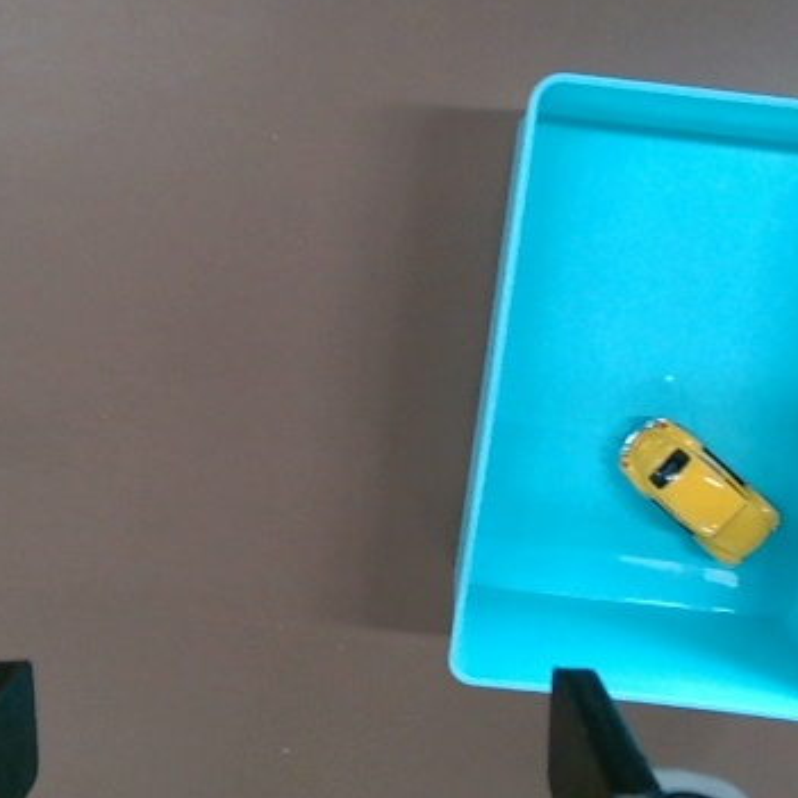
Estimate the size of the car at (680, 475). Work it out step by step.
True span ≈ 10.3 cm
Edges: (634, 434), (759, 546)
Span in the image = √((759 - 634)² + (546 - 434)²) = 168 px
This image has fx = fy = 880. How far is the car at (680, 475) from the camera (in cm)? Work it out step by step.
Distance from the camera = focal length × true span / span in the image = 880 × 10.3 / 168 = 54.0 cm
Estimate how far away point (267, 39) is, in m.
0.507
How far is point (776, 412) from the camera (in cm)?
54.2
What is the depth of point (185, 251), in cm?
53.5
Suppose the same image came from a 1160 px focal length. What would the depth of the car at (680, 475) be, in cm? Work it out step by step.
Distance from the camera = focal length × true span / span in the image = 1160 × 10.3 / 168 = 71.1 cm
